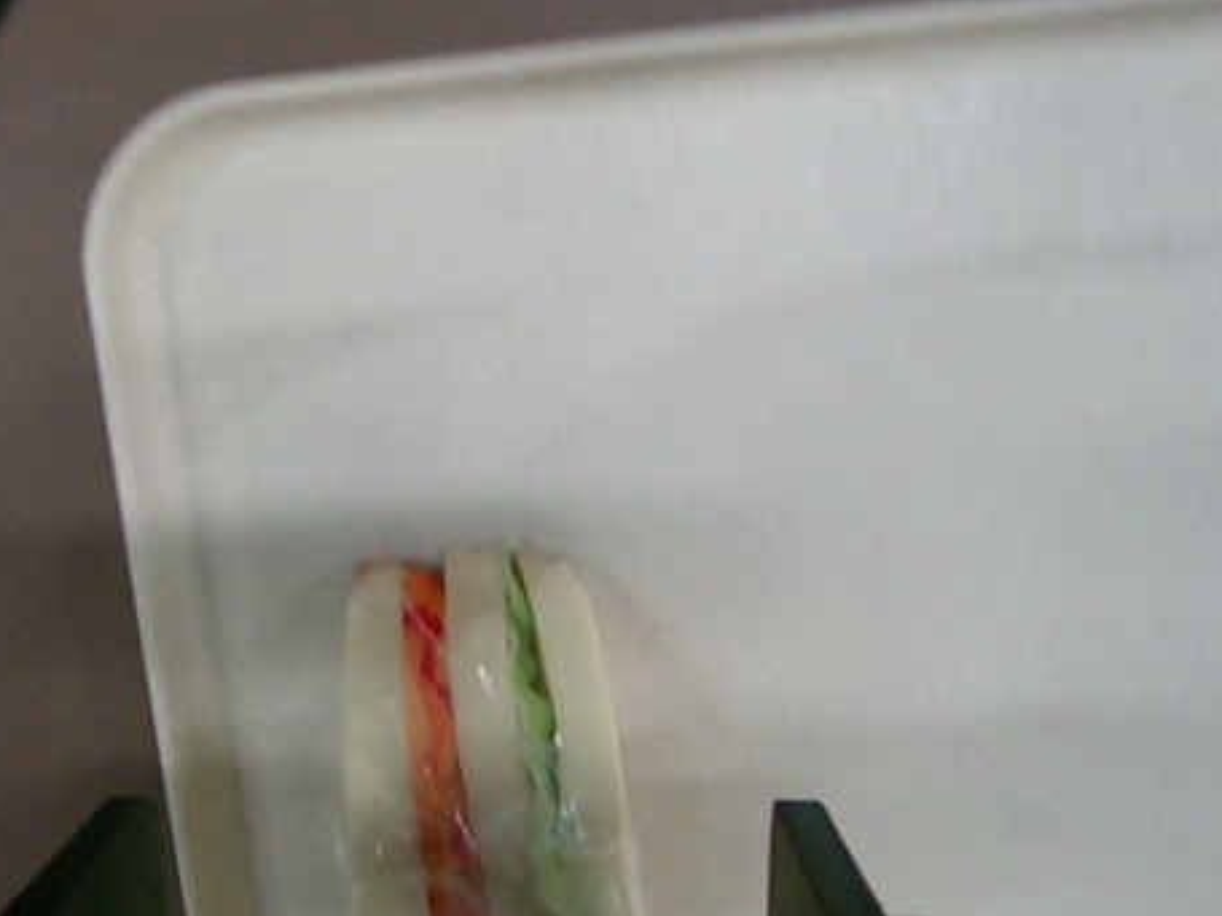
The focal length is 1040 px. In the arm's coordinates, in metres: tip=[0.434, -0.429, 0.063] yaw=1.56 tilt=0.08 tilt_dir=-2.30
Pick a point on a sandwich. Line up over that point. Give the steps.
Sandwich: pixel (487, 858)
Spot straight below the gripper: (489, 766)
Offset right in the picture ≈ -0.001 m
Offset up in the picture ≈ -0.015 m
Picture right, in the arm's axes = (cos(yaw), sin(yaw)) = (cos(1.56), sin(1.56)) = (0.011, 1.000)
Picture up, in the arm's axes = (-sin(yaw), cos(yaw)) = (-1.000, 0.011)
Move = offset right * picture right + offset up * picture up = -0.001 * (0.011, 1.000) + (-0.015) * (-1.000, 0.011) = (0.015, -0.001) m
Goal = tip + move = (0.434, -0.429) + (0.015, -0.001) = (0.449, -0.430) m
Distance to move = sqrt(0.015^2 + (-0.001)^2) = 0.015 m
Lined up already (within 0.02 m)? 0.015 < 0.02, so yes
